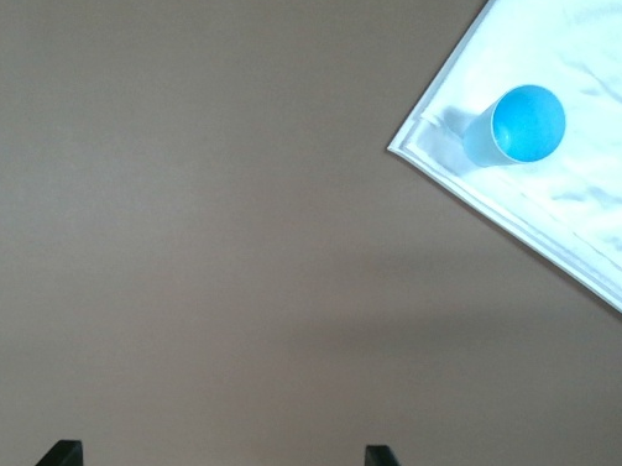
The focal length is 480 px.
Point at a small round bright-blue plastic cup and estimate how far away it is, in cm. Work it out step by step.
Location: (521, 129)
Endpoints: (492, 103), (539, 158)
Span in the image = sqrt((539 - 492)^2 + (158 - 103)^2) = 72 px
Actual span ≈ 7.9 cm
Depth = focal length * actual span / span in the image = 480 * 7.9 / 72 = 52.7 cm
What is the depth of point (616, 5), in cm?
53.5
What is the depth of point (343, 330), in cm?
57.8
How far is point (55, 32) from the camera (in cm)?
53.4
